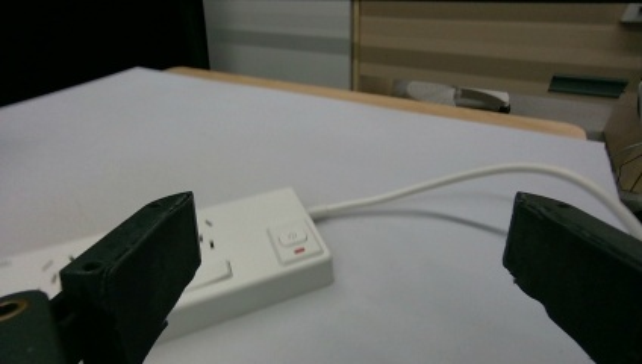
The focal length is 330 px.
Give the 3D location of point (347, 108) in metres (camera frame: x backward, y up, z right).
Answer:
(-0.468, 0.104, 0.038)

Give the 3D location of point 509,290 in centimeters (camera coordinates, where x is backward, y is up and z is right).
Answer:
(-20.8, -6.9, 12.0)

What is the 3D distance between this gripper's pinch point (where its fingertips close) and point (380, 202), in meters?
0.161

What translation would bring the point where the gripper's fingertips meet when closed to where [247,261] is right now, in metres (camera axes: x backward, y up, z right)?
(-0.093, -0.043, -0.054)

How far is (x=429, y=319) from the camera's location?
0.194 m

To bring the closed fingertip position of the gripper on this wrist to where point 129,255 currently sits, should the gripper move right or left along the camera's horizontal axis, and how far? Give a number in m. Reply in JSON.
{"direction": "left", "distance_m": 0.046}

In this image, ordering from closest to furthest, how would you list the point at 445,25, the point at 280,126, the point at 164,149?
the point at 164,149 < the point at 280,126 < the point at 445,25

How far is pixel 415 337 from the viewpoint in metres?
0.185

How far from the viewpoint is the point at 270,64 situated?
66.92 inches

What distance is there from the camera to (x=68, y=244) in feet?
0.734

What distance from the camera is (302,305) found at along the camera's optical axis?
206 mm

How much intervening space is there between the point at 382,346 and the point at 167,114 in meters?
0.436

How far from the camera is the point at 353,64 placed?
1534mm

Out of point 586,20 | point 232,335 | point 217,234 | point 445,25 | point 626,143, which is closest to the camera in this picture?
point 232,335

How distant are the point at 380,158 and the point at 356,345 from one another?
8.20 inches

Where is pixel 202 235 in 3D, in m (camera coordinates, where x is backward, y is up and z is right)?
(-0.227, -0.037, -0.081)

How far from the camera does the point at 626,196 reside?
133.6 cm

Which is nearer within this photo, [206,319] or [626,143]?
[206,319]

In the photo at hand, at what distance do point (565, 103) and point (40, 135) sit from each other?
161.6cm

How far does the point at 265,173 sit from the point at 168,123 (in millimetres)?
205

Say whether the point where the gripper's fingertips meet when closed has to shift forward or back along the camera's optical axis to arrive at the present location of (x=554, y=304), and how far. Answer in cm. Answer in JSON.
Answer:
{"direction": "back", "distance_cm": 3.7}

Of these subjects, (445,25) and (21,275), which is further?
(445,25)

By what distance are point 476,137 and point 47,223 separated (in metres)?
0.438

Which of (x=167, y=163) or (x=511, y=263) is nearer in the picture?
(x=511, y=263)

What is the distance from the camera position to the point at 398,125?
41.7 centimetres

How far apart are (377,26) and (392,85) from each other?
672mm

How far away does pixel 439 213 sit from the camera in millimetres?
273
